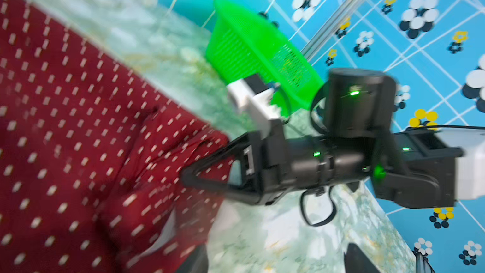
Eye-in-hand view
Prompt: Shift needed to aim at the bright green perforated plastic basket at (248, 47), excluding any forward motion? Give it in cm. Answer in a sentence.
Response: Before approaching the bright green perforated plastic basket, the arm must first move 4.1 cm left and 4.9 cm up.

Prompt: How far are you from the dotted fabric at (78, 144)? Measure from the fingertips. Give it in cm. Answer in a sentence.
Response: The dotted fabric lies roughly 19.3 cm from the fingertips.

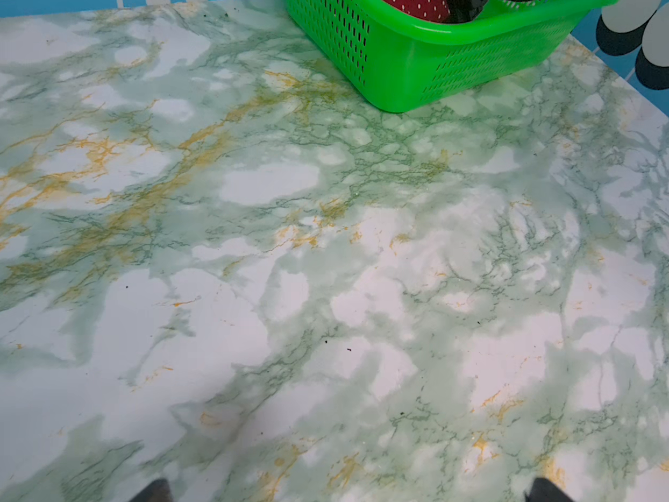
Prompt: Shift needed to aim at the bright green perforated plastic basket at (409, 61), excluding any forward motion? Give it in cm. Answer in a sentence.
Response: Before approaching the bright green perforated plastic basket, the arm must first move 5.8 cm right and 11.6 cm up.

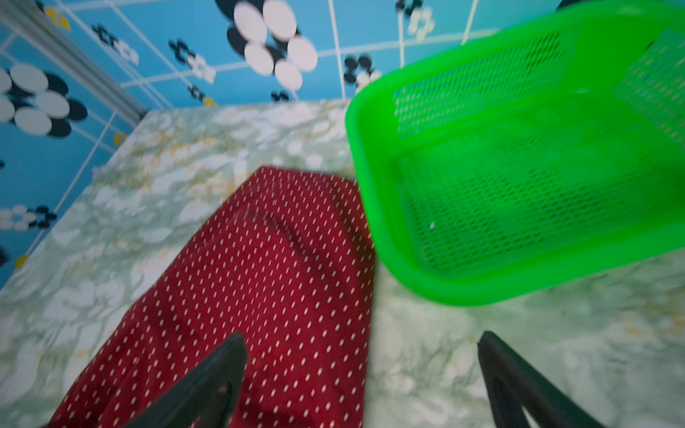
Prompt: Shift needed to aim at the bright green perforated plastic basket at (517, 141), excluding any forward motion? Give it in cm. Answer in a sentence.
Response: Before approaching the bright green perforated plastic basket, the arm must first move 22.8 cm right and 1.7 cm up.

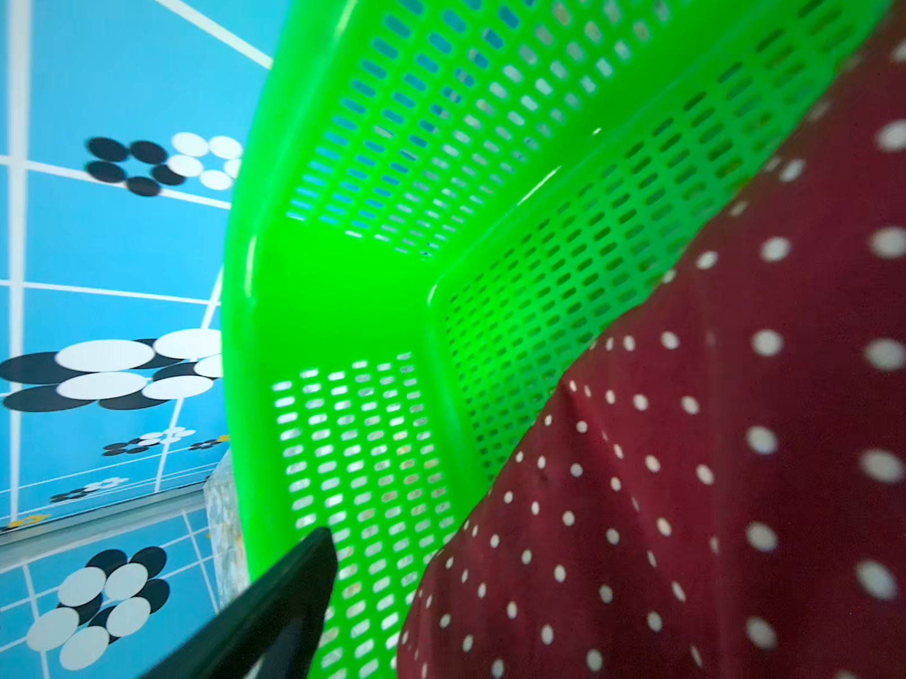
Prompt: Shift needed to aim at the bright green perforated plastic basket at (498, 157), excluding any forward motion? Give it in cm. Answer in a sentence.
Response: Before approaching the bright green perforated plastic basket, the arm must first move 0.6 cm left and 7.7 cm up.

